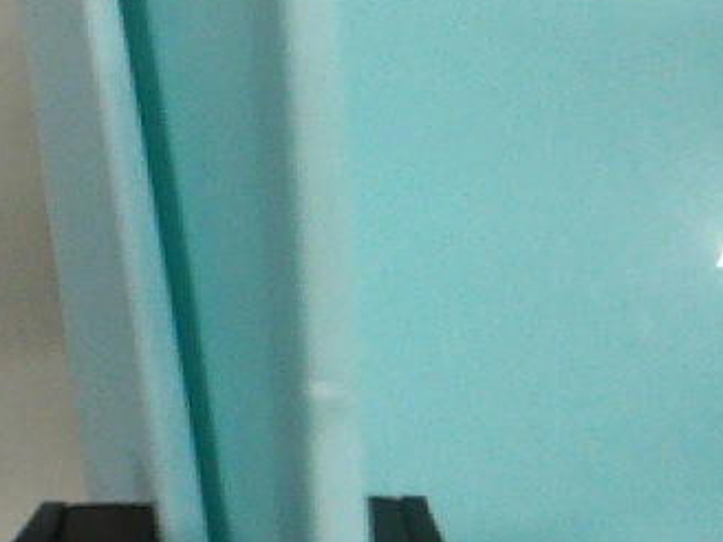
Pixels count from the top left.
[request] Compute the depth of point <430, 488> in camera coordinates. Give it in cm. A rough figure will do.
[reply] Around 21cm.
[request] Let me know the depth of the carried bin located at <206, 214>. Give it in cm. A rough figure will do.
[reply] Close to 10cm.
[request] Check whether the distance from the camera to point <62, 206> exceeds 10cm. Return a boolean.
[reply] True
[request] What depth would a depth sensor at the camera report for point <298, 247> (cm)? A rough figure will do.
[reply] 7cm, roughly.
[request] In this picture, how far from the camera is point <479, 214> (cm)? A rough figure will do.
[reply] Roughly 21cm.
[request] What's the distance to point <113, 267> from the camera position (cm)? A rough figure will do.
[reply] About 12cm.
